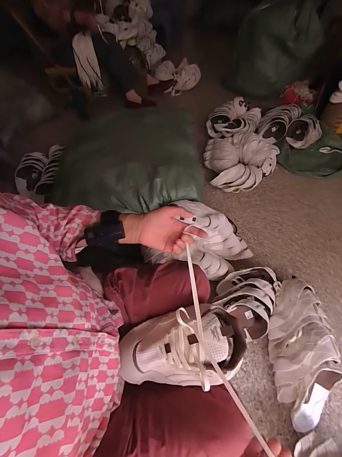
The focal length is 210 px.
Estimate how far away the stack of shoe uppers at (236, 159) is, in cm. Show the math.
Edge pixels: (203, 154), (278, 153)
True size ≈ 42.5 cm
Size in the image = √((278 - 203)² + (154 - 153)²) = 75 px
Distance = focal length × true size / size in the image = 210 × 42.5 / 75 = 119.0 cm
